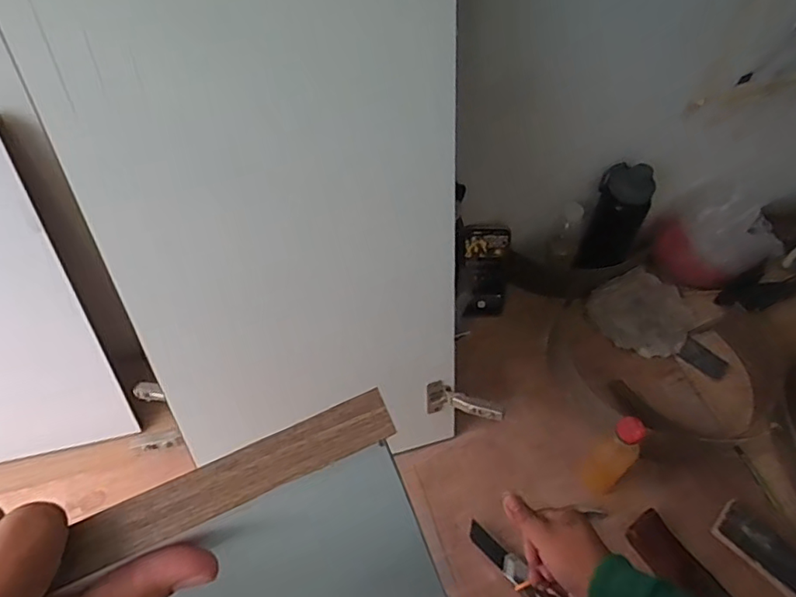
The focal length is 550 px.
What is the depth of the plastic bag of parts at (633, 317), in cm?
99.7
